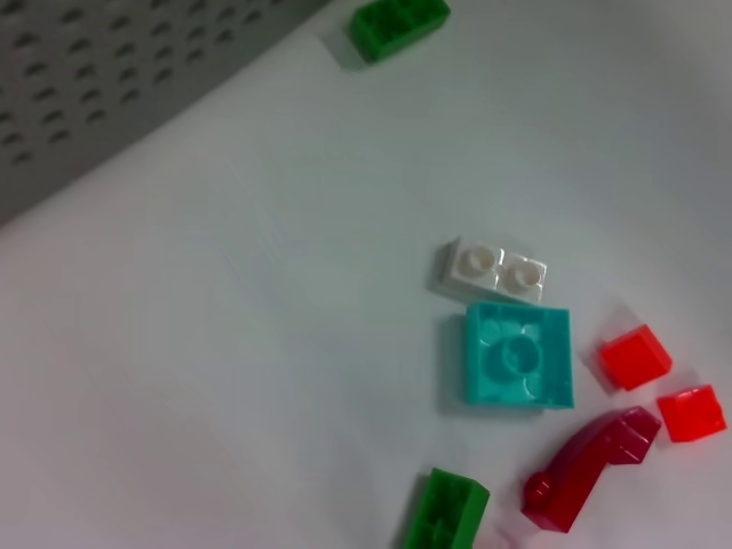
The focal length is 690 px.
How far from the camera would you say point x=224, y=39 is? (Unit: m) No need to be exact.
=> Estimated at 0.19 m.
Estimate the extra distance from the camera to point x=503, y=197 compared with point x=451, y=507. (Unit: m) No need to be exact.
=> Approximately 0.04 m.
Of point x=595, y=347 and point x=193, y=33, which one is farther from the camera?
=> That's point x=595, y=347.
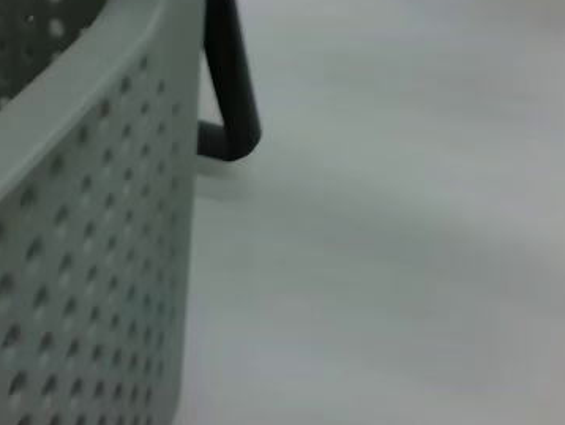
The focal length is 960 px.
How far from the camera would you say point x=115, y=272 is? (Unit: m) No need to be exact.
=> Estimated at 0.19 m.
Estimate the extra distance from the camera to point x=306, y=204 compared with point x=112, y=362. (Unit: m) No need to be exact.
=> Approximately 0.20 m.
Of point x=254, y=35 and point x=463, y=282, which one is farther from the camera?
=> That's point x=254, y=35.
